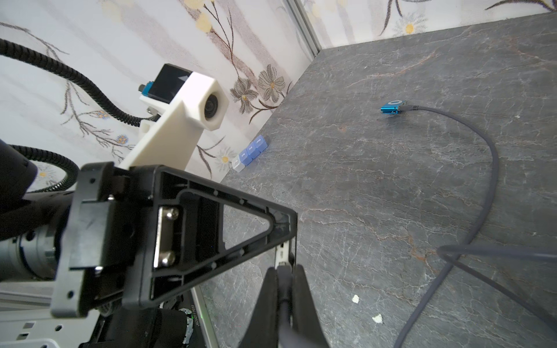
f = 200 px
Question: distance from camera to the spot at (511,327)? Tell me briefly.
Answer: 17.5 cm, roughly.

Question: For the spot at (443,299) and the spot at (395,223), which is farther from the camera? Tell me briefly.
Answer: It would be the spot at (395,223).

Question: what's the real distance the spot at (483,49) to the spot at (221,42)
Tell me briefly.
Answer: Close to 58.1 cm.

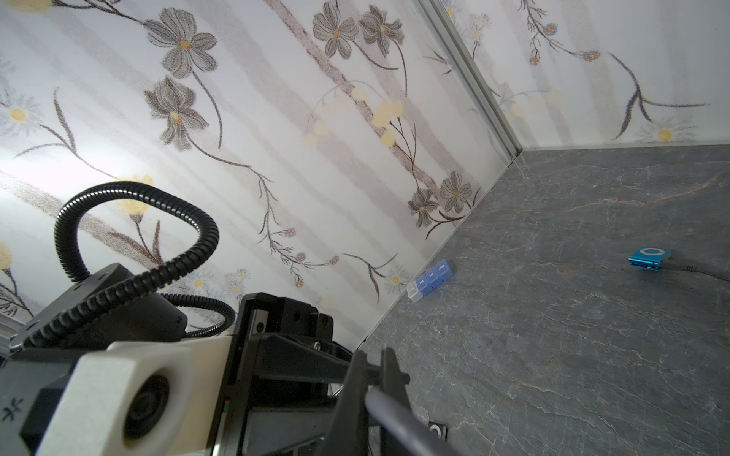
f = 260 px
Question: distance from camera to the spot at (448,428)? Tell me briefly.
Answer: 39.4 cm, roughly.

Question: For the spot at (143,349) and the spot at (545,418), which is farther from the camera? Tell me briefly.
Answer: It would be the spot at (545,418).

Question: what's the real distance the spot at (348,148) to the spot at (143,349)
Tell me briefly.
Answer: Close to 57.2 cm.

